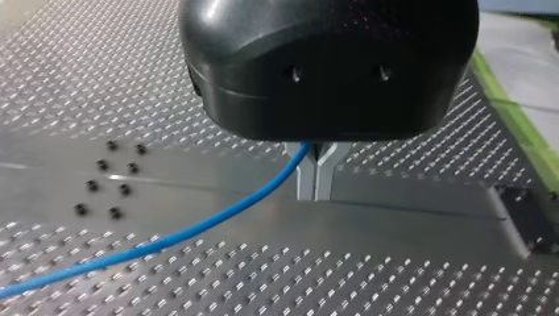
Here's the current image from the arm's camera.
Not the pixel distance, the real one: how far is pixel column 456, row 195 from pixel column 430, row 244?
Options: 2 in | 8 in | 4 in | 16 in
4 in
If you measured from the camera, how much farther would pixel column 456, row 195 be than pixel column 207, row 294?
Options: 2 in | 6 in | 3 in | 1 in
6 in
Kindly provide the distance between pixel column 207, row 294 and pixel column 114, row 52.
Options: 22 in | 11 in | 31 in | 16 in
16 in
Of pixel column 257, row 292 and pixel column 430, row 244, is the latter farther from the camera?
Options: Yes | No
Yes
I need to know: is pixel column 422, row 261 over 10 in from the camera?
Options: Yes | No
Yes
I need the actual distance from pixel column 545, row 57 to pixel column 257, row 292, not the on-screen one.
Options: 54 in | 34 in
34 in
